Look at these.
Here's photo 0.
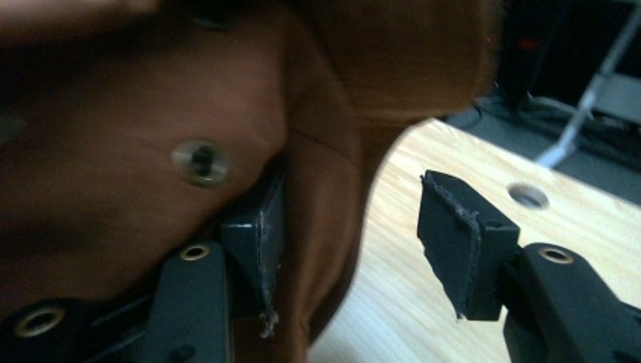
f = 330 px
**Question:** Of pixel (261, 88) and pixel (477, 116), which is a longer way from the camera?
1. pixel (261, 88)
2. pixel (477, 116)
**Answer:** 2

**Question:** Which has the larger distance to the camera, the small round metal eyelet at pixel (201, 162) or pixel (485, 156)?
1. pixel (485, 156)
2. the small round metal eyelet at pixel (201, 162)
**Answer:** 1

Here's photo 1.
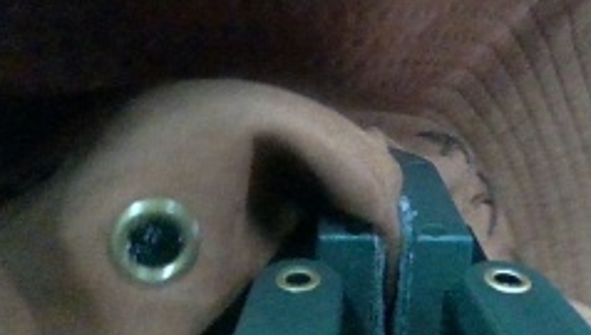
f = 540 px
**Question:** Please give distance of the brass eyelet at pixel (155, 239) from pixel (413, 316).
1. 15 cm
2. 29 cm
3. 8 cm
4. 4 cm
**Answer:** 4

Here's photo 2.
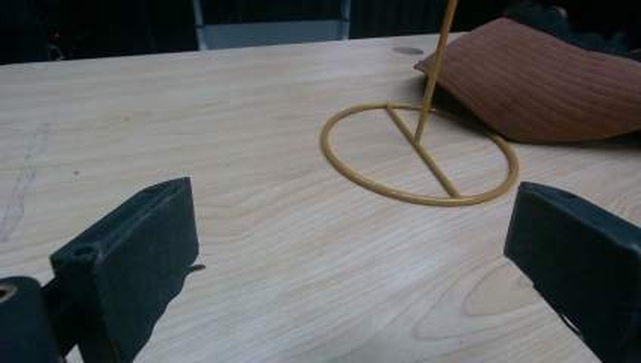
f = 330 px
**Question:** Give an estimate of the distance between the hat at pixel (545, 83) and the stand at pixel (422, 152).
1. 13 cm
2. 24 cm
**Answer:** 1

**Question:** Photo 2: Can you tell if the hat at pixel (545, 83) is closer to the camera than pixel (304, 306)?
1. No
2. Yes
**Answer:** 1

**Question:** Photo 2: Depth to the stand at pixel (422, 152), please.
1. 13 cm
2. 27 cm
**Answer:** 2

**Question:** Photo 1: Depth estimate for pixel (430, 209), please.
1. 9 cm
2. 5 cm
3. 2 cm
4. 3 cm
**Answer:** 1

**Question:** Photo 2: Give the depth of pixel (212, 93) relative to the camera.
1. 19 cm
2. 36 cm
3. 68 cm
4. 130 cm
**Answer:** 2

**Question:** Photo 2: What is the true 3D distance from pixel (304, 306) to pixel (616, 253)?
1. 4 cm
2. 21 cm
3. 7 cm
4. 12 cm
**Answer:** 4

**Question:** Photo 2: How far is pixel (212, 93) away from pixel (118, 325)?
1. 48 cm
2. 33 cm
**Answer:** 2

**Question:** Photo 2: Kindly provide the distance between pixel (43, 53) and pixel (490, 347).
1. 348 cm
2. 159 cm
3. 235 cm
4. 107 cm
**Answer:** 2

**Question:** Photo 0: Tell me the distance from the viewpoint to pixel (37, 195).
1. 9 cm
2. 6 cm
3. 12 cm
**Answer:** 2

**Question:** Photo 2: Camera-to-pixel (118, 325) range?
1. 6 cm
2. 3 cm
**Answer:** 1

